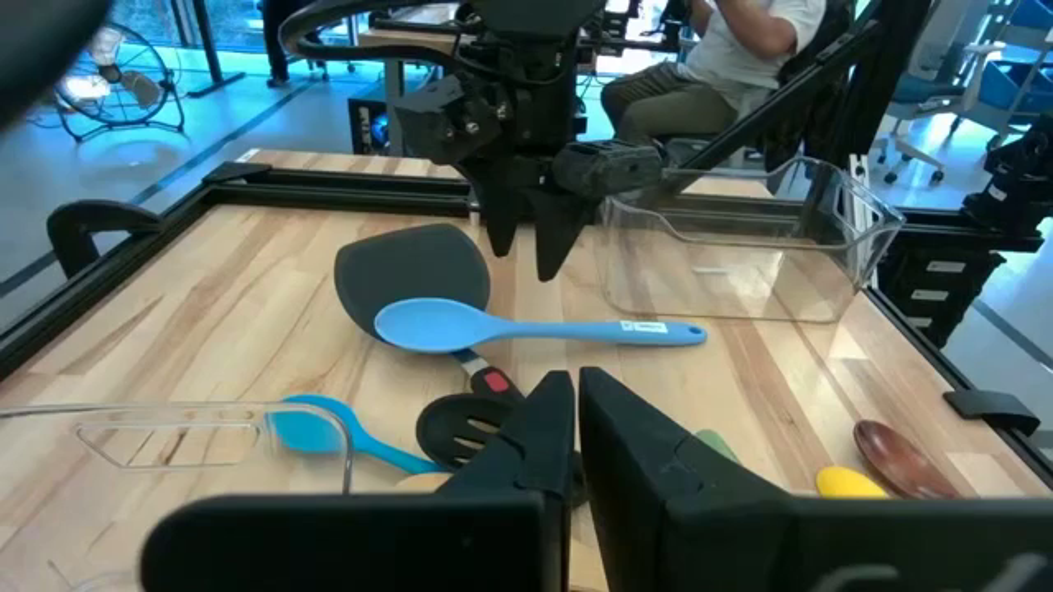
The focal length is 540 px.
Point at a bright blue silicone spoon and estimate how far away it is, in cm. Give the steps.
Position in the image: (433, 326)
Endpoints: (375, 325), (696, 325)
Size in the image = 696 − 375 = 321 px
True size ≈ 27.1 cm
Depth = focal length × true size / size in the image = 540 × 27.1 / 321 = 45.6 cm
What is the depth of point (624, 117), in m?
2.064
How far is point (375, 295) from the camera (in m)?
0.426
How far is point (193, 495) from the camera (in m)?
0.309
